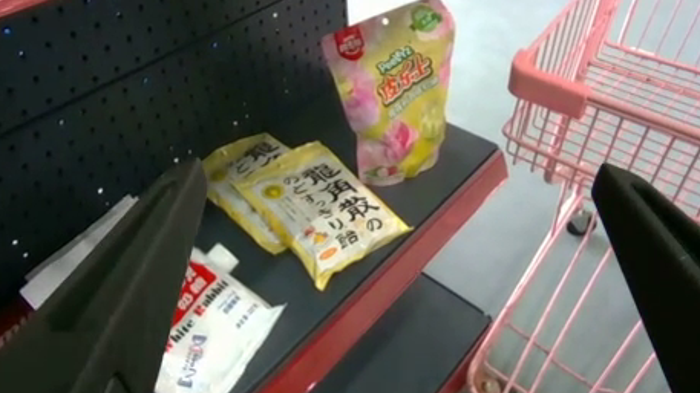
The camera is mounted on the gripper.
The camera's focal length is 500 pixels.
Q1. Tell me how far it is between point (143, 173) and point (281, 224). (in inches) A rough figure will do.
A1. Approx. 7 inches

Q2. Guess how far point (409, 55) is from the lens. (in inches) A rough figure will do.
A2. Approx. 23 inches

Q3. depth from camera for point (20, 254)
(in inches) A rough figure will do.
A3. Approx. 21 inches

